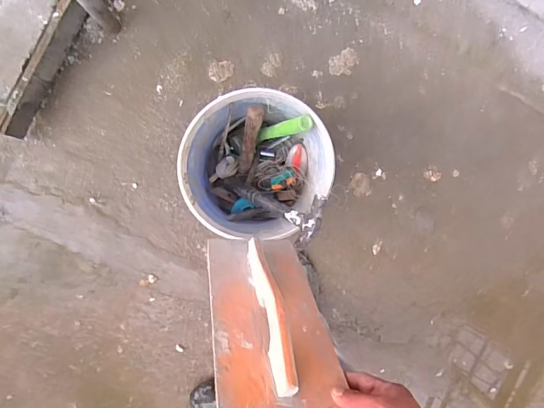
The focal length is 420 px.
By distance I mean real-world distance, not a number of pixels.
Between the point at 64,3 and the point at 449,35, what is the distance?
3.033 feet

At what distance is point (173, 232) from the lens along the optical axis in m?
1.124

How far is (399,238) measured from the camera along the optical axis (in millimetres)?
1145

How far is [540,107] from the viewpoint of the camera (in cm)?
108.9

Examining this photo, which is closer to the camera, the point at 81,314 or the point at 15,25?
the point at 15,25

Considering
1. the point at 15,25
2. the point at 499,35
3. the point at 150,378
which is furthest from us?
the point at 150,378

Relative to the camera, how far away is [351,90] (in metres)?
1.114

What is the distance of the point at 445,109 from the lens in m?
1.115

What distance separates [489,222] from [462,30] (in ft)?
1.668

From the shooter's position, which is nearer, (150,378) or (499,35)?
(499,35)

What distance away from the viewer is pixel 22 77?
94.4 cm

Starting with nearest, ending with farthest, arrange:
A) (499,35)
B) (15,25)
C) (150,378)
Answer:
(15,25) → (499,35) → (150,378)

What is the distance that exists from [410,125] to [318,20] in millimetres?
372

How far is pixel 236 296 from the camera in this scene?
2.036 feet

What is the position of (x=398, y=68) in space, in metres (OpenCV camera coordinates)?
(0.330, -0.354, 1.098)

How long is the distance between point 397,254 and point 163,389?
751 mm

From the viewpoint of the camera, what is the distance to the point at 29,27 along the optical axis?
942 mm

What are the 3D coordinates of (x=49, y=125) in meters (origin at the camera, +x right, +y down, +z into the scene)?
(-0.583, -0.206, 1.074)

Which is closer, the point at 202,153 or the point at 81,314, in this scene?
the point at 202,153

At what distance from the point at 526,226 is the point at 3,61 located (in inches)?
54.71

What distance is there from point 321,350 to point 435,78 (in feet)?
2.736

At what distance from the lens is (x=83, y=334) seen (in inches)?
44.21

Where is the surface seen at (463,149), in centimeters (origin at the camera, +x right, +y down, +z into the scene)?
(51.4, -14.5, 113.2)
